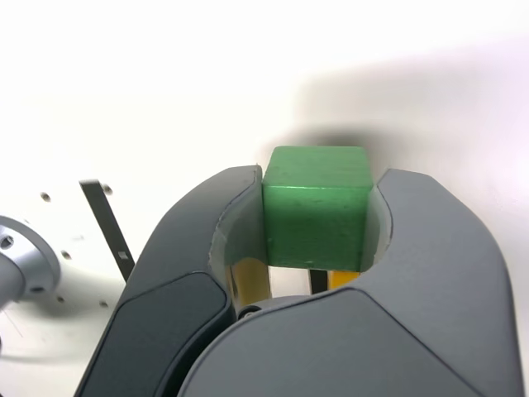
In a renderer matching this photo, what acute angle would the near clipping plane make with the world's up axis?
61°
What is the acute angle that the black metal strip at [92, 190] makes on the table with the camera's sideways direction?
80°
